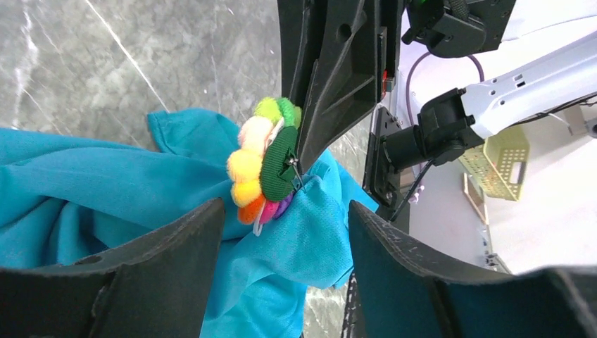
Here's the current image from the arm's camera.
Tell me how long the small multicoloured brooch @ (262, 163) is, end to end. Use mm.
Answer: Looks like 75 millimeters.
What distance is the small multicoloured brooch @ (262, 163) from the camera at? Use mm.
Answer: That's 152 millimeters.
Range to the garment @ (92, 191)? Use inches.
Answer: About 6.4 inches.
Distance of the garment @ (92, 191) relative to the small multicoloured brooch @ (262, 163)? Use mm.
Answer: Looks like 95 millimeters.
